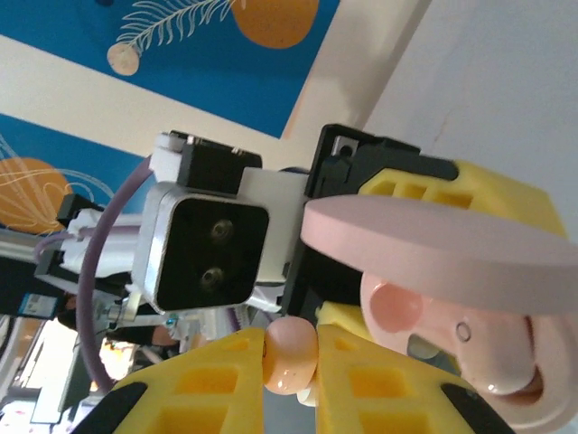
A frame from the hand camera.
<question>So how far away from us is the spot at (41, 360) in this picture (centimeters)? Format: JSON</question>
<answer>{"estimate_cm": 317.0}</answer>
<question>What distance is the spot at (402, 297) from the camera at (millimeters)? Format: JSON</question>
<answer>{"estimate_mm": 99}</answer>
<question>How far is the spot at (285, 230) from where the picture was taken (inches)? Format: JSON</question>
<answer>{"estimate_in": 6.2}</answer>
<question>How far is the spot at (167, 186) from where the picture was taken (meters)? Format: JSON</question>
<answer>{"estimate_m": 0.121}</answer>
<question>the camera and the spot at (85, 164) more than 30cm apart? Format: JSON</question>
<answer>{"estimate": true}</answer>
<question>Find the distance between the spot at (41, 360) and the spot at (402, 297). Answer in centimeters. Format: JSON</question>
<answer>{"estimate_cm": 401.0}</answer>
